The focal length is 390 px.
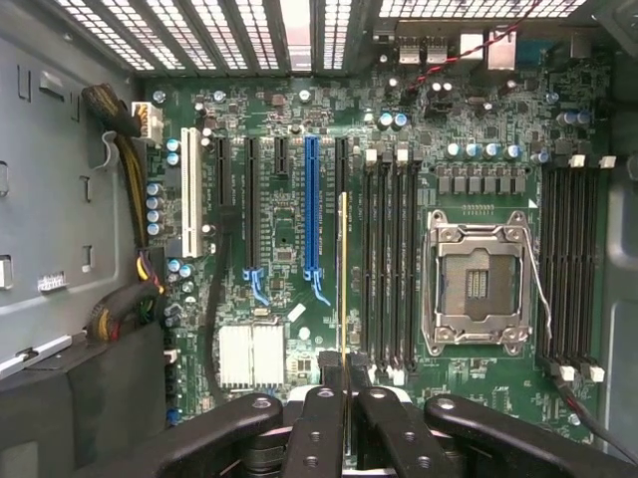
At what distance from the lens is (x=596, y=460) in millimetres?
78

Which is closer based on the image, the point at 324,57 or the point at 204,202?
the point at 324,57

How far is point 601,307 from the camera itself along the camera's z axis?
27.7 cm

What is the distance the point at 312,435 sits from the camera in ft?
0.28

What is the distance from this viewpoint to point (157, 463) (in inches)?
2.99

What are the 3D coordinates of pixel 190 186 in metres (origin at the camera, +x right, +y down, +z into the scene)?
(-0.084, -0.038, 0.260)

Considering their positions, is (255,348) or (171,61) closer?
(171,61)

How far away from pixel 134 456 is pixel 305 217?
0.667 ft

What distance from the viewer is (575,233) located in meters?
0.27

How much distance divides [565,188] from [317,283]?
0.18 metres

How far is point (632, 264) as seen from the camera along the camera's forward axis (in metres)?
0.26

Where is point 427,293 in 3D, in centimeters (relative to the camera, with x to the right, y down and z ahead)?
(7.6, 3.4, 27.4)

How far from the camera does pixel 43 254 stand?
18.1cm

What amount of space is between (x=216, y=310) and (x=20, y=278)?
12.8 cm

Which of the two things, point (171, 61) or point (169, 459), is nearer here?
point (169, 459)

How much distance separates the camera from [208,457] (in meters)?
0.09

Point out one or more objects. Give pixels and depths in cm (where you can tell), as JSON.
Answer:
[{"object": "motherboard", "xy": [279, 228], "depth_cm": 27.4}, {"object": "ram", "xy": [344, 289]}, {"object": "CPU socket", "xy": [478, 280], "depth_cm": 27.3}]

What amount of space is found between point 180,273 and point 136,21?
152 mm
